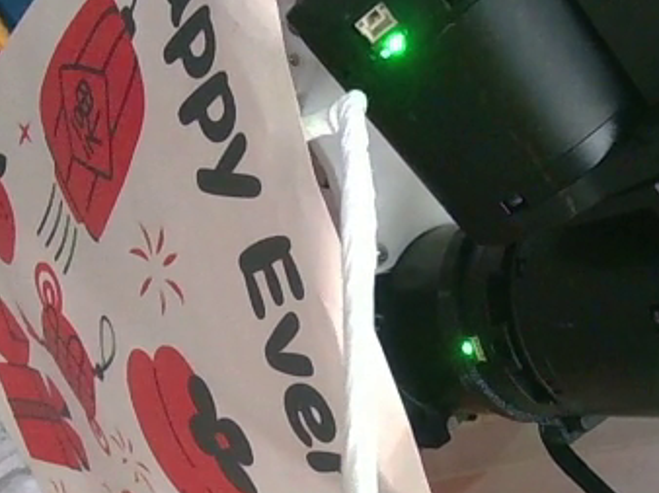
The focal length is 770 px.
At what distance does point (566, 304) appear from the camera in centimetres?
15.9

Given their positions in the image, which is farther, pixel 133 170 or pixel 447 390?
pixel 447 390

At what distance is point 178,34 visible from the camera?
0.14 m

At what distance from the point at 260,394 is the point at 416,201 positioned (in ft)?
0.31

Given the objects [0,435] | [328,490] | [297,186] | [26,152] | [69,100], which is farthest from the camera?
[0,435]

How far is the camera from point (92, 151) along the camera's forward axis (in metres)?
0.17

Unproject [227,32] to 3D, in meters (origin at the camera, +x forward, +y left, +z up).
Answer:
(0.128, 0.016, 0.034)

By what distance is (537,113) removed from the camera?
0.13 meters

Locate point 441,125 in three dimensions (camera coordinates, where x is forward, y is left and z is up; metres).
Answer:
(0.137, -0.020, 0.021)

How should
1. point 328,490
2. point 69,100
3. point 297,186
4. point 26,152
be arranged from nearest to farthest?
point 297,186 → point 328,490 → point 69,100 → point 26,152

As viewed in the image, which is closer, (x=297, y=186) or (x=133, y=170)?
(x=297, y=186)

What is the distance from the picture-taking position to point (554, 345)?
0.540ft

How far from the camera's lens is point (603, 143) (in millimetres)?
130

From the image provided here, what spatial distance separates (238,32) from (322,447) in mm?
77

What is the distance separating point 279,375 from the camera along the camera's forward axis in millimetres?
145

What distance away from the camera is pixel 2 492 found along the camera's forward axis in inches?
12.77

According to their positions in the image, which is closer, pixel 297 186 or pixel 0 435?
pixel 297 186

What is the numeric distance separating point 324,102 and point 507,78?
0.324 ft

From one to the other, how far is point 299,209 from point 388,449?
4.3cm

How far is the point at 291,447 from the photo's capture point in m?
0.15

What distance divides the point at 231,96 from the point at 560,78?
5.4 cm

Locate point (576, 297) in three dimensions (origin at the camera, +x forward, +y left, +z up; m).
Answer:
(0.157, -0.051, -0.010)

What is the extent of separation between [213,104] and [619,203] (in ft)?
0.24
